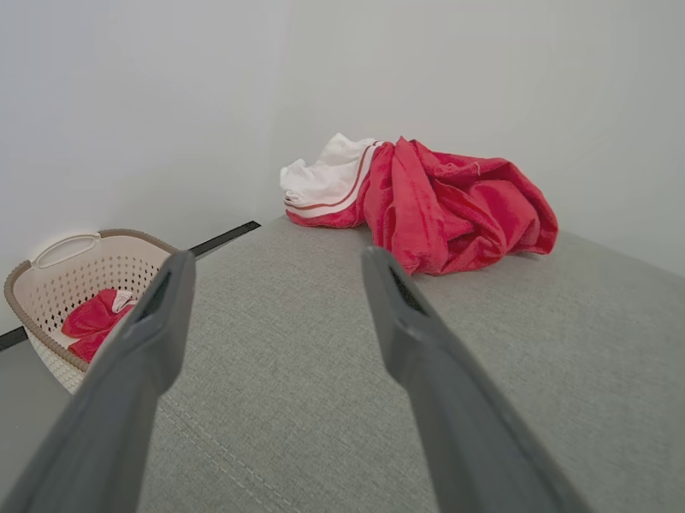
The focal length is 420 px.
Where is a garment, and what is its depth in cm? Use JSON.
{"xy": [486, 226], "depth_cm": 36.2}
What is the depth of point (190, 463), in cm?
23.4
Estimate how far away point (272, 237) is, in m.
0.413
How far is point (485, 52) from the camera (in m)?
0.633
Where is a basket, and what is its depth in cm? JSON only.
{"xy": [117, 256], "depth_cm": 75.0}
